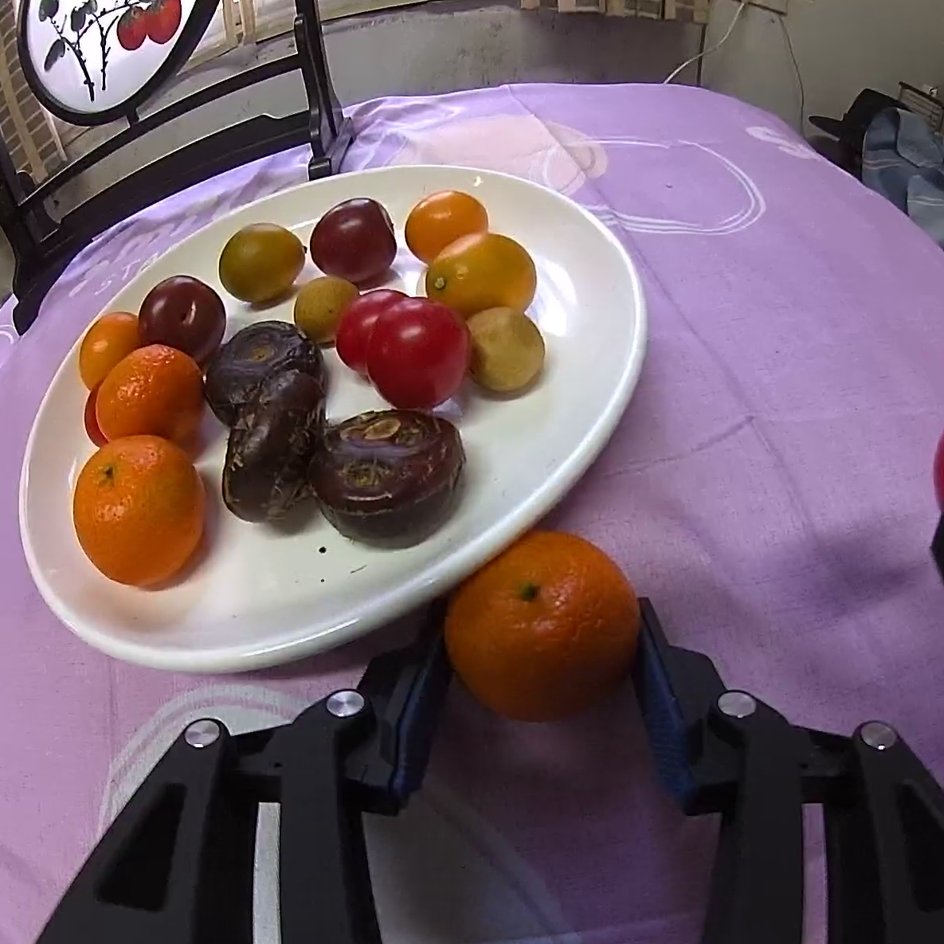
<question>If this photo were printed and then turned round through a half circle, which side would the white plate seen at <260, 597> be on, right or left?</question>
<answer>right</answer>
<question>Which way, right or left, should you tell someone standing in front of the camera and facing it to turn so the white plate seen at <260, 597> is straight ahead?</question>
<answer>right</answer>
